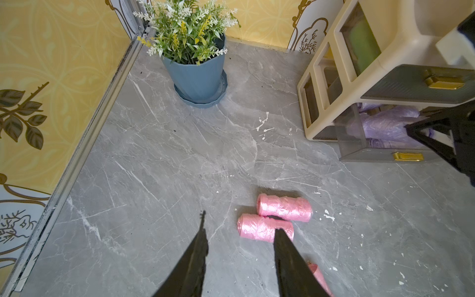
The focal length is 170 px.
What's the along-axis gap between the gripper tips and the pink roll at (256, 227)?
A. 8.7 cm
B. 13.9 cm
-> B
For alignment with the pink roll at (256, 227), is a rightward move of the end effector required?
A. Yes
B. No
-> A
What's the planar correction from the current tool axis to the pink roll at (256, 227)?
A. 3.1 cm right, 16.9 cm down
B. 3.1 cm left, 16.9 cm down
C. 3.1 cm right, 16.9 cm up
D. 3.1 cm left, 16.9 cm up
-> A
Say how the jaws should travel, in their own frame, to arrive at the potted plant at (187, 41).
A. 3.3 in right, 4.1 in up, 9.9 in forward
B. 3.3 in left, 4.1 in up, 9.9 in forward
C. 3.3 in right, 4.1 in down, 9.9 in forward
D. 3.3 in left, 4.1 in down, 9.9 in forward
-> B
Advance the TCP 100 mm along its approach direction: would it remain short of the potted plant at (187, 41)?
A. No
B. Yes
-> B
